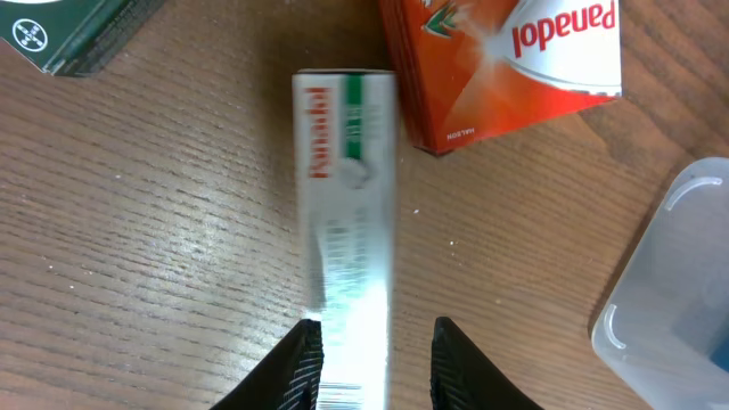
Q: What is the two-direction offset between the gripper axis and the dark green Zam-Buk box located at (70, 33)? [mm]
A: 78 mm to the left; 71 mm up
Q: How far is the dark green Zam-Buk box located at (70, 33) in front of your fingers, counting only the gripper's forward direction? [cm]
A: 3.6 cm
